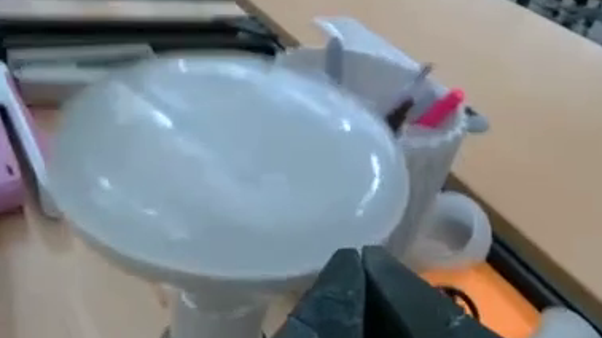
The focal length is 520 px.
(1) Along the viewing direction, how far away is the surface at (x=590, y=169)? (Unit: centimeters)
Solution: 56.4 cm
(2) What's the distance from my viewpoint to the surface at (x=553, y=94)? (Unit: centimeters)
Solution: 74.4 cm
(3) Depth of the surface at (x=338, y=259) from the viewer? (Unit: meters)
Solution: 0.097 m
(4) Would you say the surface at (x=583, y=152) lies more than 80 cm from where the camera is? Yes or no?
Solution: no
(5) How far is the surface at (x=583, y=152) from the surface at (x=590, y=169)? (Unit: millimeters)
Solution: 44 mm
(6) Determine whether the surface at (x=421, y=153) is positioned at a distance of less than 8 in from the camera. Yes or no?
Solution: no
